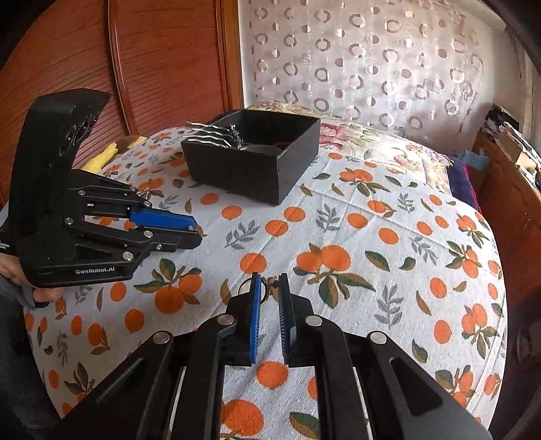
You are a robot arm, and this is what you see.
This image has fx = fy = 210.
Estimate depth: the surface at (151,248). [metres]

0.130 m

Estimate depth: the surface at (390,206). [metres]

0.205 m

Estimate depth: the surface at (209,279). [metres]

0.157 m

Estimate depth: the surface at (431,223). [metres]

0.185 m

